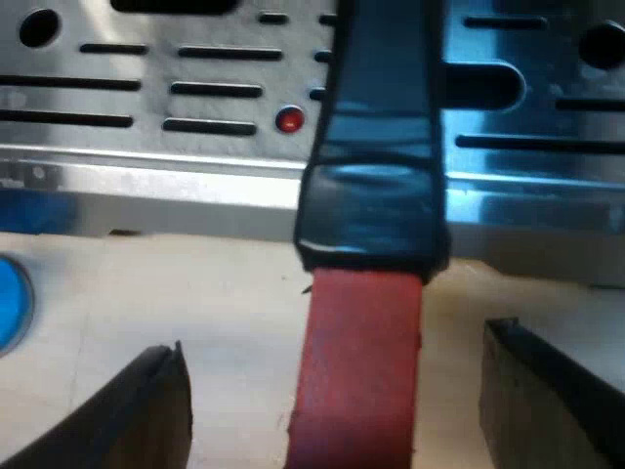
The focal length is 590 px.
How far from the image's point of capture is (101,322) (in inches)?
10.66

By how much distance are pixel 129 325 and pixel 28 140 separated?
0.291 feet

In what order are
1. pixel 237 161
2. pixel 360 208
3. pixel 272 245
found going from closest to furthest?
pixel 360 208, pixel 237 161, pixel 272 245

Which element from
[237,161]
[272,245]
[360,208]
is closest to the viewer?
[360,208]

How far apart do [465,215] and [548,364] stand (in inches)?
4.79

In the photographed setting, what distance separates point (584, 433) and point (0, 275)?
0.26 m

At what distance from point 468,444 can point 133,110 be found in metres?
0.18

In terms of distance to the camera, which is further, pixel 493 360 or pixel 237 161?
pixel 237 161

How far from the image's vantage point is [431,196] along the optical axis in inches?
4.12

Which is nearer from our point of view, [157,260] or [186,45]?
[186,45]

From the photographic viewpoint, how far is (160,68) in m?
0.24

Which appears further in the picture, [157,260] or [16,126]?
[157,260]

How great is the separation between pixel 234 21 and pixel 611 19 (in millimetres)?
142

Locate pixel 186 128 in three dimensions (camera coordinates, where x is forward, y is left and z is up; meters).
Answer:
(0.229, 0.052, 0.045)

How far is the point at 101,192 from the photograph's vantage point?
23.1 centimetres

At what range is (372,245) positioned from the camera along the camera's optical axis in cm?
10.3

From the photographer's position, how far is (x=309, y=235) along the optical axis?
104 mm

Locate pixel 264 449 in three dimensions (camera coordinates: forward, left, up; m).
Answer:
(0.246, 0.023, -0.084)

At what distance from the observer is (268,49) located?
0.23 meters

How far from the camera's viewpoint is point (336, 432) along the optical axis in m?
0.10

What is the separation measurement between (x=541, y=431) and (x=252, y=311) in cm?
18.6

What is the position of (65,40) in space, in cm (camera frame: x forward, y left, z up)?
(24.7, 10.5, 8.4)

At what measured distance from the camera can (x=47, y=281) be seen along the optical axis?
28.0cm
